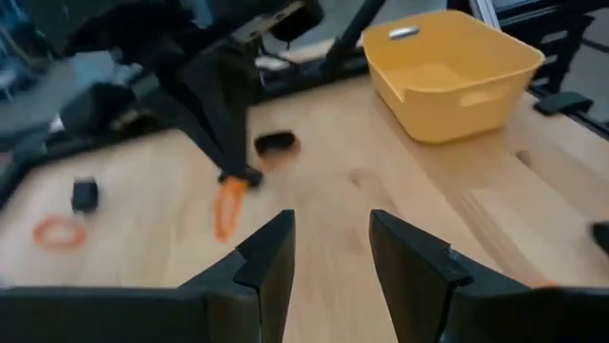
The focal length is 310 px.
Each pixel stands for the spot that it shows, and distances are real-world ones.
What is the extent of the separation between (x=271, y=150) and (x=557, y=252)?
30.8 centimetres

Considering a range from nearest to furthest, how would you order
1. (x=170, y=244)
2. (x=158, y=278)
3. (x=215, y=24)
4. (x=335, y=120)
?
(x=215, y=24) → (x=158, y=278) → (x=170, y=244) → (x=335, y=120)

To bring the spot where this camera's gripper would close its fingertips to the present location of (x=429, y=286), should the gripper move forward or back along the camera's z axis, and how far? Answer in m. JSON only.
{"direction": "back", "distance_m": 0.042}

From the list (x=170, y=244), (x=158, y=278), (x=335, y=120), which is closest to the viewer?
(x=158, y=278)

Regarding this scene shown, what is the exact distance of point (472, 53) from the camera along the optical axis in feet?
1.328

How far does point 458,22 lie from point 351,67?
0.159 m

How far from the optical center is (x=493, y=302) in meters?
0.048

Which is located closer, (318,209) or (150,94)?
(150,94)

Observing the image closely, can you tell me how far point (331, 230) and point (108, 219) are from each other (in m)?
0.272

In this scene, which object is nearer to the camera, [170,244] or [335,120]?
[170,244]

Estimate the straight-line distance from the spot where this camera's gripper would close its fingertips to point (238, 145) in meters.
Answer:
0.117

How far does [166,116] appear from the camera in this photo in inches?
7.77

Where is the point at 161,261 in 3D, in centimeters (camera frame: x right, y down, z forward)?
(-14.7, 8.8, 30.9)

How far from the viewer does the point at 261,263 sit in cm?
6.7

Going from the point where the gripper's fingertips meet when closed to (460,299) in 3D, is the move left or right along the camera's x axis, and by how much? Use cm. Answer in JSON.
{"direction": "right", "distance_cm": 1.8}

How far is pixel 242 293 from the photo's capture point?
0.049 meters

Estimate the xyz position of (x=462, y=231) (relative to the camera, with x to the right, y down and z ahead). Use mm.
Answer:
(139, 50, 273)

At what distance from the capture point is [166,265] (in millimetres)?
305

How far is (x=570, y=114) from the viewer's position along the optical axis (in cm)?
35.3

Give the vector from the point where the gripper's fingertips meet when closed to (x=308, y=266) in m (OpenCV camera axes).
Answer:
(-0.009, 0.063, 0.167)

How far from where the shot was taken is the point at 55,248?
13.75 inches

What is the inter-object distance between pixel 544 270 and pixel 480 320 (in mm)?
245

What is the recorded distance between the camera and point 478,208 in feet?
0.940

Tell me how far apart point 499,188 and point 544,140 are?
92 millimetres

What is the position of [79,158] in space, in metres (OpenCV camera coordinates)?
(-0.358, -0.025, 0.480)

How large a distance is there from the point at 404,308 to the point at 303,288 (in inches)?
7.61

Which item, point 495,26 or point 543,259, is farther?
point 495,26
